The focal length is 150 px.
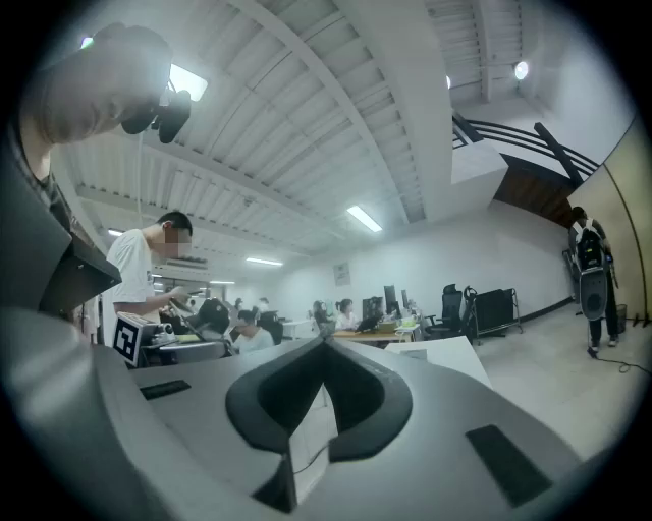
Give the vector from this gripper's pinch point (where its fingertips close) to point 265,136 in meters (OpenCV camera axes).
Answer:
(-0.712, -1.707, 1.463)

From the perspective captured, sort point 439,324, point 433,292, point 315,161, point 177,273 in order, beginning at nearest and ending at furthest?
point 315,161, point 439,324, point 433,292, point 177,273

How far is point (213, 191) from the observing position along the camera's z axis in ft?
7.55

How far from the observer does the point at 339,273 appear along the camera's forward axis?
4758 millimetres

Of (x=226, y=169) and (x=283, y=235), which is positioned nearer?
(x=226, y=169)

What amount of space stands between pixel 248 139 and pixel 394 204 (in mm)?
3181

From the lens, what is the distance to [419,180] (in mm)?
2444

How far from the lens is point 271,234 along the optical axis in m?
4.25

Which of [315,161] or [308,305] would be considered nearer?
[315,161]

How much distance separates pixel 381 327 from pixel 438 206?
302.0cm

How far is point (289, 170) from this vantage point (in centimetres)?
216.7

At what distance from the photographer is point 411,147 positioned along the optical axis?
5.875 feet

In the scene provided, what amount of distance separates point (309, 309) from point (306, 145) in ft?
15.03

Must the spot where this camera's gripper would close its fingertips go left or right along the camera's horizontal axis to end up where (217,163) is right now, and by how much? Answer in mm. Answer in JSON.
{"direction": "left", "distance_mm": 1491}

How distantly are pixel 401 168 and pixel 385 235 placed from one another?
85.48 inches

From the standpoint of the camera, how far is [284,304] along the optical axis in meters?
5.76

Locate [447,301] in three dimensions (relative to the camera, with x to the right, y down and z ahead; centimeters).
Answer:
(267.4, 76.3, 269.5)

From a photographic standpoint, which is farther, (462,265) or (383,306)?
(462,265)

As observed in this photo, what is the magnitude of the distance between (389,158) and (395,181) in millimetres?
635

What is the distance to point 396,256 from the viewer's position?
3.92 metres

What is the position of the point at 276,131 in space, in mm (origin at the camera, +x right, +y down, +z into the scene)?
(-562, -1679, 1529)

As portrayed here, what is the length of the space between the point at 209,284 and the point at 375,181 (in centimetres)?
623.3

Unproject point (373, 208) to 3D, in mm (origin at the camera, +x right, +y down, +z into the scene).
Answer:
(1223, -1367, 3414)

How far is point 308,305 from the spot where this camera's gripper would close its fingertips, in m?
5.23

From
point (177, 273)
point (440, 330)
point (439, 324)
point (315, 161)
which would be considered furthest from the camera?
point (177, 273)

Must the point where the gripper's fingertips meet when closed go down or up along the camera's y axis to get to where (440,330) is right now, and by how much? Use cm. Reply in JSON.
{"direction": "down", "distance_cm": 80.9}

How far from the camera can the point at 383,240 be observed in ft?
13.81
